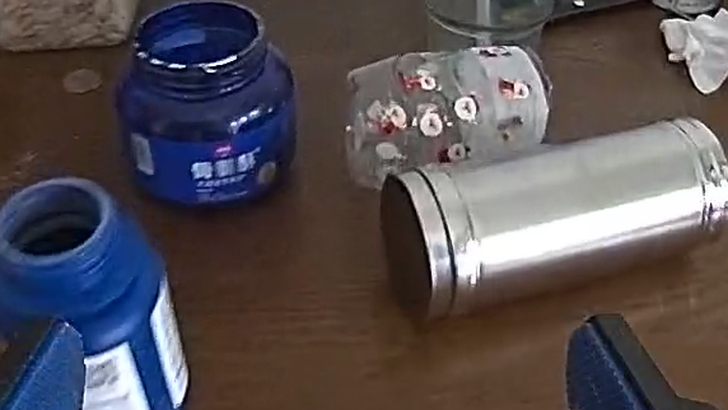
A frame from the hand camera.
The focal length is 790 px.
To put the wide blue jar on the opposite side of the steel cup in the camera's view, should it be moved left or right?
right
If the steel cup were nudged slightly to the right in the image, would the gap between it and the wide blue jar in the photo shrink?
no
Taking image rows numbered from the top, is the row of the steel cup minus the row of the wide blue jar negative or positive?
positive
